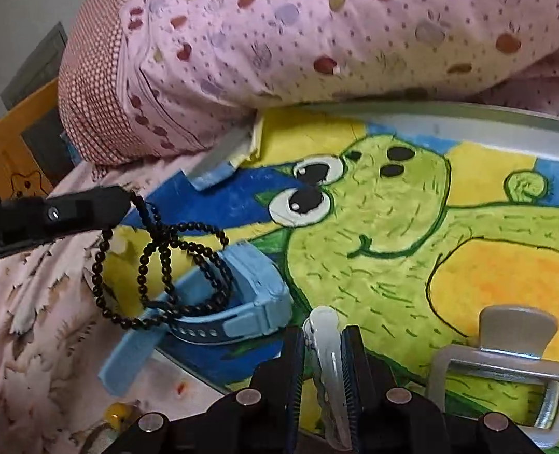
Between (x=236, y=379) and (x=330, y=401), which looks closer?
(x=330, y=401)

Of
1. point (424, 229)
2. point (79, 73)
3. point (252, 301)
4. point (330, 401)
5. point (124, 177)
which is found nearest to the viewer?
point (330, 401)

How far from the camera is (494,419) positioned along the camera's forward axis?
0.055m

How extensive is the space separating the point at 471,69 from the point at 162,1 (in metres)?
0.315

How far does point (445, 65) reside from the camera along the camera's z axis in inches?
7.43

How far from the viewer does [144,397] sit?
173 millimetres

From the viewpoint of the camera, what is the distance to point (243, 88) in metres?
0.269

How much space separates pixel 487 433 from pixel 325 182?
0.224 metres

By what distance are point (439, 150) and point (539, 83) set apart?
0.126m

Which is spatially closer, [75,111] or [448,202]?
[448,202]

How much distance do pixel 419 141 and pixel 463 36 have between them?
0.346 ft

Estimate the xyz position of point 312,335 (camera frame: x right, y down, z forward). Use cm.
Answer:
(1.2, 4.3, 12.0)

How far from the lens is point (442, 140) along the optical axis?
0.238 metres

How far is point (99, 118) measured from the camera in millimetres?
374

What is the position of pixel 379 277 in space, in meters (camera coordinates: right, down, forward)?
(0.058, 0.029, 0.177)

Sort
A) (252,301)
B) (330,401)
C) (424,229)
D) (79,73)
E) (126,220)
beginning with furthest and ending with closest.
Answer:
(79,73) → (126,220) → (424,229) → (252,301) → (330,401)

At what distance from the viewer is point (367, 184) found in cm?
23.8

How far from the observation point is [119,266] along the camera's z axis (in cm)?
23.3

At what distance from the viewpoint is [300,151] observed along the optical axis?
11.90 inches

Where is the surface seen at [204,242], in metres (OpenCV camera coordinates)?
(-0.063, 0.012, 0.260)

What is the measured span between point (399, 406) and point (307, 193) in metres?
0.203

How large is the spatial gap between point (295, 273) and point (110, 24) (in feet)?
1.325
